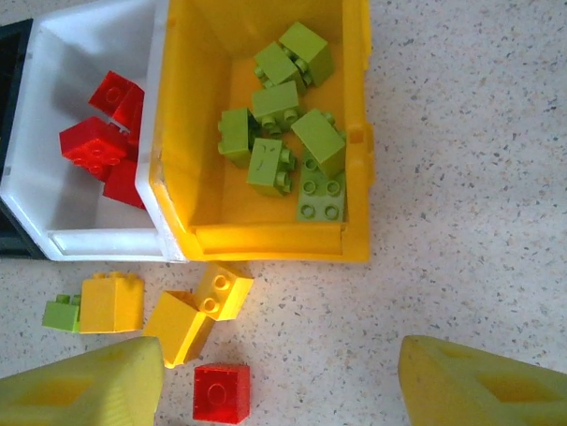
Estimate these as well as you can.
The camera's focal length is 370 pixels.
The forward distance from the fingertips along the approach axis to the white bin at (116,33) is 239 millimetres.
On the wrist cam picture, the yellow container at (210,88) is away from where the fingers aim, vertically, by 40 millimetres up.
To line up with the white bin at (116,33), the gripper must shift left.
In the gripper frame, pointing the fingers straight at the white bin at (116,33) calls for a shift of 122 millimetres left and 77 millimetres up.
